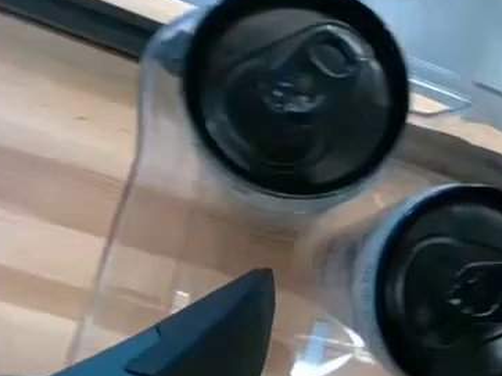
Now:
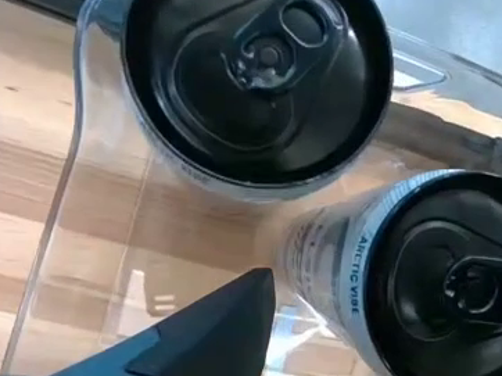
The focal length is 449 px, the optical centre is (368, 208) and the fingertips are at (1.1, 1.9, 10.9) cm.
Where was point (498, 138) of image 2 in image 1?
out of view
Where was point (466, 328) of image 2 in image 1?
[473, 331]
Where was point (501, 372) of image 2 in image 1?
out of view
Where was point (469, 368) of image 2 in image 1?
[481, 371]
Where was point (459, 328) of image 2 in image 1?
[467, 332]
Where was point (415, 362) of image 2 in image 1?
[430, 362]
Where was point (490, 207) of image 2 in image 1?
[494, 217]
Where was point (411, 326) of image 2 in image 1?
[423, 335]
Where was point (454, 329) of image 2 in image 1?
[463, 334]
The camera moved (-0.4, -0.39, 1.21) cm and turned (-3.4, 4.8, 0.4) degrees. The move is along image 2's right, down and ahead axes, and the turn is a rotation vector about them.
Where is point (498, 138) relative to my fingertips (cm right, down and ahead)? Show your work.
Match in image 1: out of view, so can't triangulate
Estimated depth ≈ 26.5 cm
Right of the camera = (x − centre x) × depth ÷ focal length = (498 − 368) × 26.5 ÷ 449 = 7.7 cm
Down from the camera = (y − centre y) × depth ÷ focal length = (138 − 208) × 26.5 ÷ 449 = -4.1 cm
From the fingertips = (right, down, depth) − fingertips = (7.7, -4.1, 26.5) − (1.1, 1.9, 10.9) = (6.6, -6.0, 15.6) cm
Would the fingertips close on that exact spot? no
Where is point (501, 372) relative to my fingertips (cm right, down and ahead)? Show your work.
Match in image 1: out of view, so can't triangulate
Estimated depth ≈ 10.6 cm
Right of the camera = (x − centre x) × depth ÷ focal length = (501 − 368) × 10.6 ÷ 449 = 3.1 cm
Down from the camera = (y − centre y) × depth ÷ focal length = (372 − 208) × 10.6 ÷ 449 = 3.9 cm
From the fingertips = (right, down, depth) − fingertips = (3.1, 3.9, 10.6) − (1.1, 1.9, 10.9) = (2.0, 2.0, -0.3) cm
Would the fingertips close on that exact spot? no
